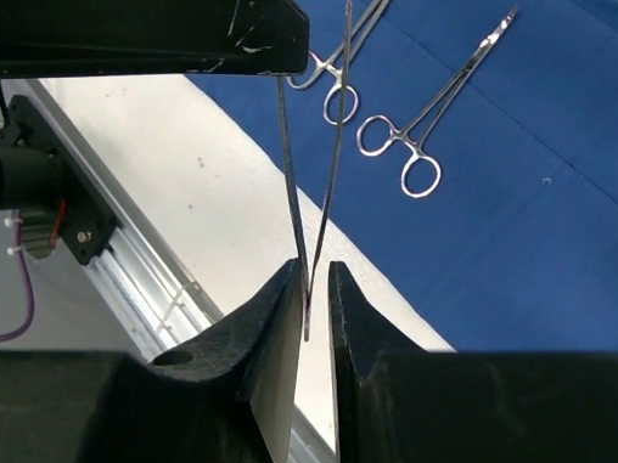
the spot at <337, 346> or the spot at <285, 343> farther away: the spot at <285, 343>
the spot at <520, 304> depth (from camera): 28.1 cm
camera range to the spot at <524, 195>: 27.3 cm
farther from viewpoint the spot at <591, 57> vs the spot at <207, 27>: the spot at <591, 57>
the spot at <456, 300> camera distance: 30.2 cm
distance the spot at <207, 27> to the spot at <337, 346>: 7.2 cm
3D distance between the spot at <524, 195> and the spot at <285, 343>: 21.4 cm
